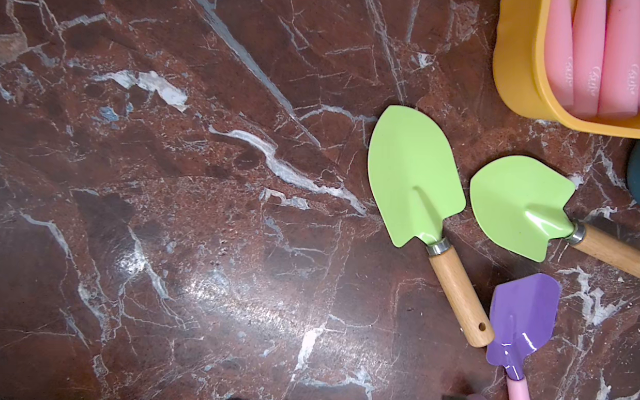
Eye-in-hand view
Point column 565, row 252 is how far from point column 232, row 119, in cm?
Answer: The Euclidean distance from point column 232, row 119 to point column 565, row 252 measures 31.2 centimetres.
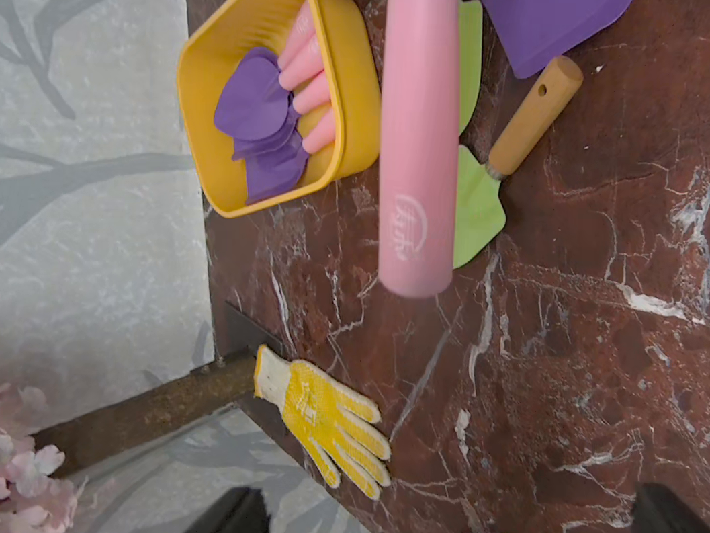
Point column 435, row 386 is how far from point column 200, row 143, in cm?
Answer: The Euclidean distance from point column 200, row 143 to point column 435, row 386 measures 34.6 centimetres.
